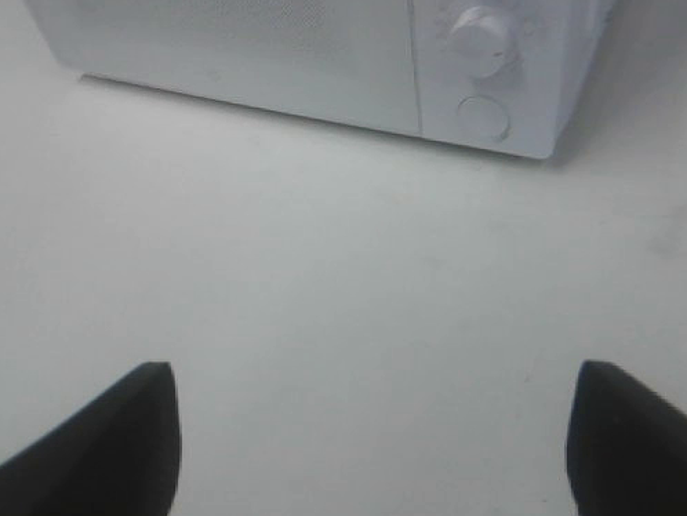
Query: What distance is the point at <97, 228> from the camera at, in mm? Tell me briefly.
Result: Around 512 mm.
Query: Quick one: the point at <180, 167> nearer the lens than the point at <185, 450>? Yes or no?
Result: no
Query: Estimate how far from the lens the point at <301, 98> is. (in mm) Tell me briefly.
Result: That's 514 mm.
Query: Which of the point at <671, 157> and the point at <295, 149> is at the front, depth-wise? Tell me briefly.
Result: The point at <671, 157> is nearer.
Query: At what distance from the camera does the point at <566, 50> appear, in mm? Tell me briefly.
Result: The depth is 397 mm.
